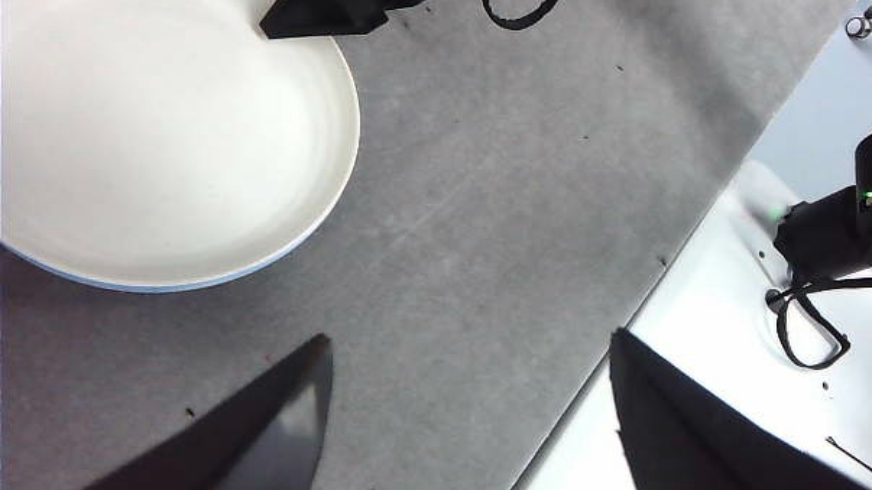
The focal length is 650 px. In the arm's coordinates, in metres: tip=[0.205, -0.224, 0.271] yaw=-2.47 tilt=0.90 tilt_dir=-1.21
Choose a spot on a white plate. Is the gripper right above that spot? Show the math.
White plate: at (146, 122)
Spot straight below the gripper: (299, 470)
Error right in the picture: about -0.101 m
Error up in the picture: about 0.158 m
Picture right, in the arm's axes = (cos(yaw), sin(yaw)) = (cos(-2.47), sin(-2.47)) = (-0.783, -0.622)
Picture up, in the arm's axes = (-sin(yaw), cos(yaw)) = (0.622, -0.783)
Move = error right * picture right + error up * picture up = -0.101 * (-0.783, -0.622) + 0.158 * (0.622, -0.783) = (0.177, -0.061) m
Goal = tip + move = (0.205, -0.224) + (0.177, -0.061) = (0.382, -0.285) m
Distance to move = sqrt(0.177^2 + (-0.061)^2) = 0.187 m
Lined up (within 0.02 m)? 0.187 >= 0.02, so no
